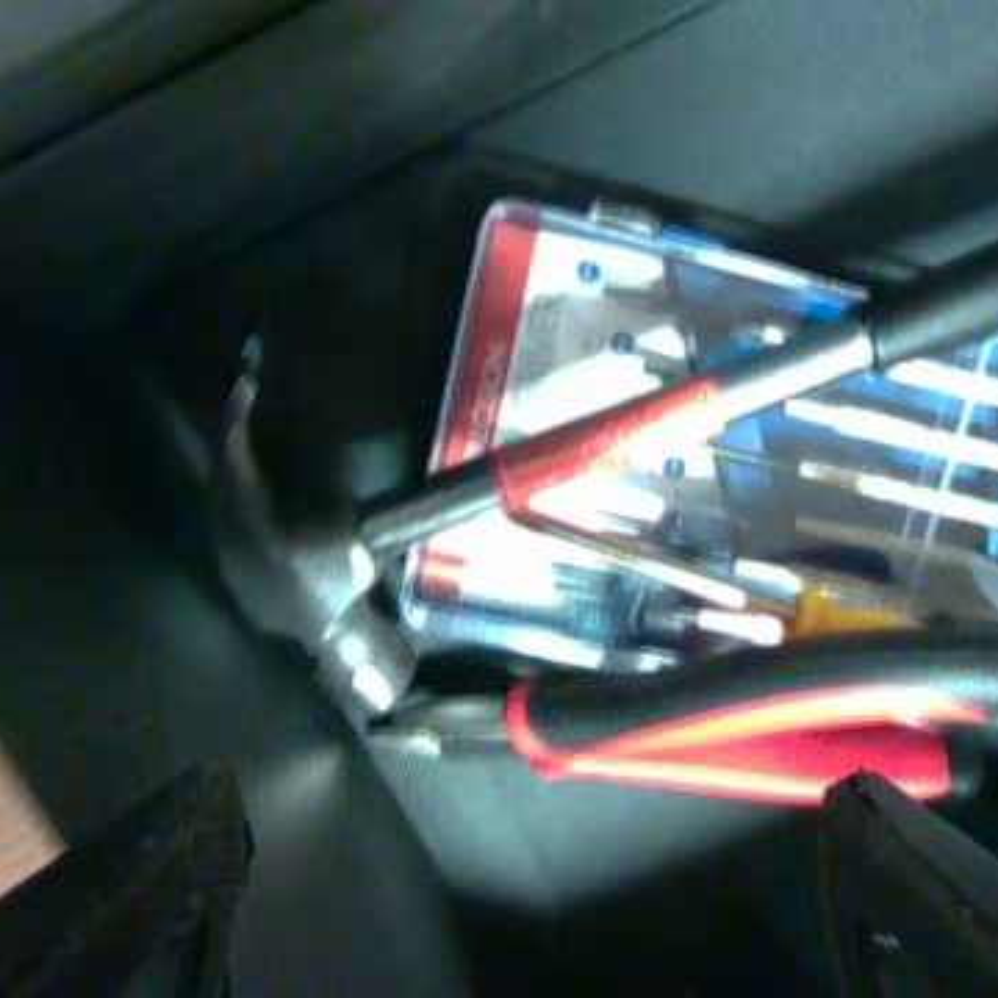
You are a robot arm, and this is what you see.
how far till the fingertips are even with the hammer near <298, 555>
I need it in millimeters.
56 mm
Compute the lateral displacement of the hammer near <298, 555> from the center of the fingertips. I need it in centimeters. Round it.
Left: 4 cm
